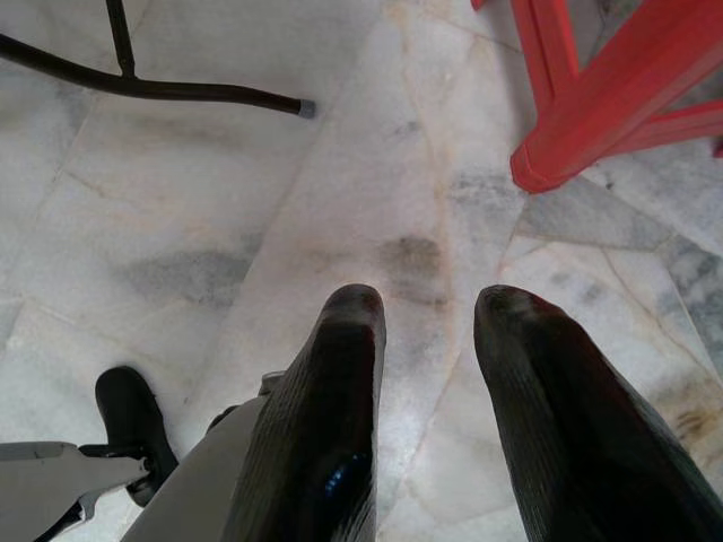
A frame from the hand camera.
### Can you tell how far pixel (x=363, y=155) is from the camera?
About 26.8 inches

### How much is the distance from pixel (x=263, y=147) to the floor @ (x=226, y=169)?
About 2.5 inches

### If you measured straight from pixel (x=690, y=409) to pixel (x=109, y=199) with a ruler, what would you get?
About 35.5 inches

